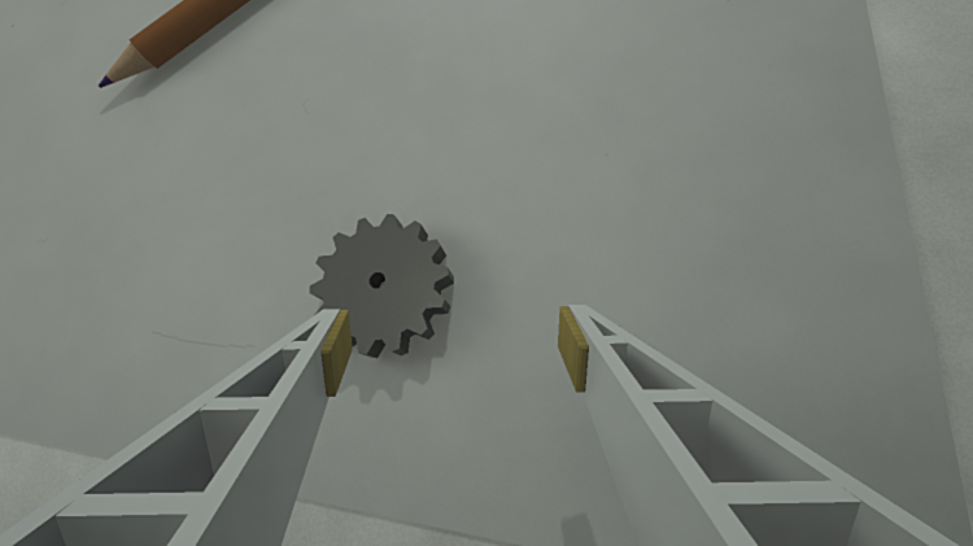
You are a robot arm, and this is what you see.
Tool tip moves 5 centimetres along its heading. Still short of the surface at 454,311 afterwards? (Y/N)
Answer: N
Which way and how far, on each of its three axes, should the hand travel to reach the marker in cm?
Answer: 11.6 centimetres to the left, 8.3 centimetres up, 13.1 centimetres forward
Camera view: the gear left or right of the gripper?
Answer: Left
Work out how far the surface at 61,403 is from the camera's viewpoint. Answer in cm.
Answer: 16.6 centimetres
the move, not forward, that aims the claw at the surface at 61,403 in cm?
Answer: 13.8 centimetres to the left, 5.2 centimetres down
